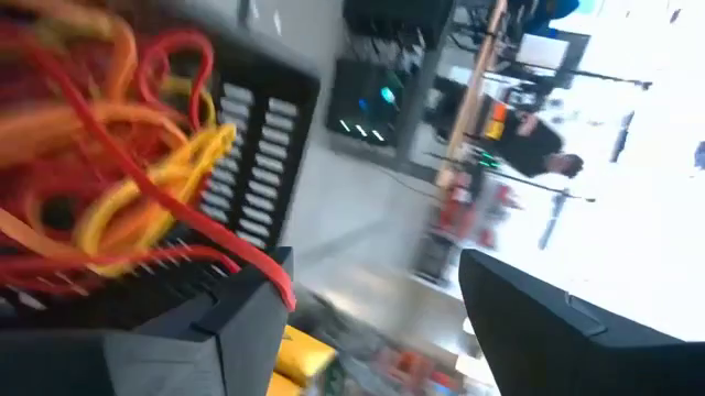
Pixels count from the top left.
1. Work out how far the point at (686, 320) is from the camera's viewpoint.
approx. 9.6 ft
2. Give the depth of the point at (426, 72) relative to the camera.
approx. 7.3 ft
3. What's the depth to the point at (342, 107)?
approx. 7.6 ft
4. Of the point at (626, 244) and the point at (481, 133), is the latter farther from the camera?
no
